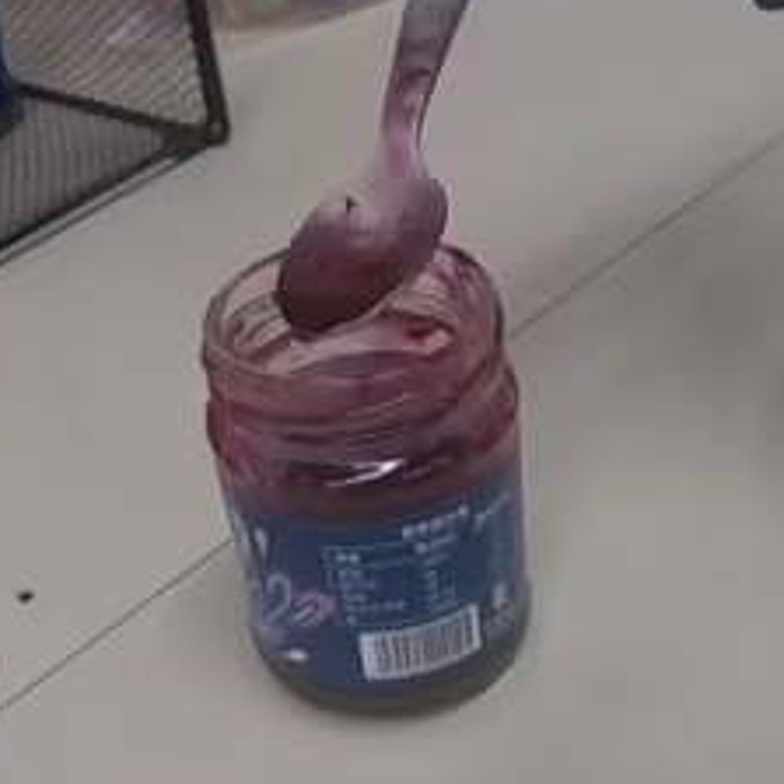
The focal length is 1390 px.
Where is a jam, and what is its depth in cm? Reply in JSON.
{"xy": [365, 439], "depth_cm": 23.5}
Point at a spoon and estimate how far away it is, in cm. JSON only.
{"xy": [372, 236], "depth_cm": 23.7}
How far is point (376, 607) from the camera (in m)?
0.256
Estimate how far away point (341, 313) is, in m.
0.237
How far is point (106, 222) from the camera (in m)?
0.462
